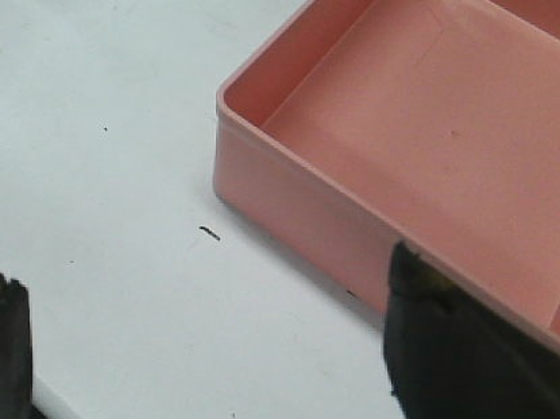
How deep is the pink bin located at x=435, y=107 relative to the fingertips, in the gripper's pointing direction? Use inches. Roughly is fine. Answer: Close to 15 inches.
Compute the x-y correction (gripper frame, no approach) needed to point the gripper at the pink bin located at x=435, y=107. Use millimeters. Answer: Go 176 millimeters right and 83 millimeters down.
